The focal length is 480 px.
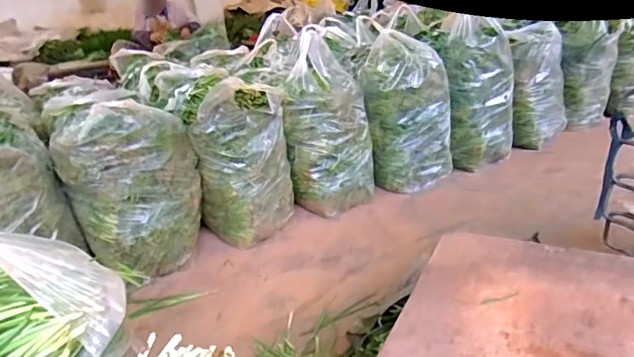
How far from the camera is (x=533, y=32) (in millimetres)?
1973

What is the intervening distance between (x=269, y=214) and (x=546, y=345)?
3.427ft

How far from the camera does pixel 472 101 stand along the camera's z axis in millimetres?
1820

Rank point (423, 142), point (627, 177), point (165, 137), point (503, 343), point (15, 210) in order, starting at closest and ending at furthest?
point (503, 343), point (627, 177), point (15, 210), point (165, 137), point (423, 142)

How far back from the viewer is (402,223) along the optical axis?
1.625 m

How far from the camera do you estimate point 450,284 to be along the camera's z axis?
0.691 meters

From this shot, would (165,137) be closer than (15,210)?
No

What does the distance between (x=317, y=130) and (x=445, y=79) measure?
0.532 m

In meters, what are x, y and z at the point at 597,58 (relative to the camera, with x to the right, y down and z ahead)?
(1.188, -0.507, 2.048)

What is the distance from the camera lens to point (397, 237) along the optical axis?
1545 mm

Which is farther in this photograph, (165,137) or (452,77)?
(452,77)

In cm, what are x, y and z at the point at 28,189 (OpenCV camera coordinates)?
(-72.8, 2.7, 122.3)

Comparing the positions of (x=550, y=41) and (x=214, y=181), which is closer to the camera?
(x=214, y=181)

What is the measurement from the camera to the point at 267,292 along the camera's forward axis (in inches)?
51.55

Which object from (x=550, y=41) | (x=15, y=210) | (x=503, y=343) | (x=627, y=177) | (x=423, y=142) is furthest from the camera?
(x=550, y=41)

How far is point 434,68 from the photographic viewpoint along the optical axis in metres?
1.702

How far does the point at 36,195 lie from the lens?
1.232 meters

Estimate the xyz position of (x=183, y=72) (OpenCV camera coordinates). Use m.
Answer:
(-0.460, -0.364, 1.670)

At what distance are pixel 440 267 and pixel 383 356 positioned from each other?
8.01 inches

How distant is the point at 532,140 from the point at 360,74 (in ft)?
2.810

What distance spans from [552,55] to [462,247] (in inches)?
61.31

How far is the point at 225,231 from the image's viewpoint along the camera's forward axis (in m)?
1.526

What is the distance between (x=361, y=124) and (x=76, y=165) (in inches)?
35.24
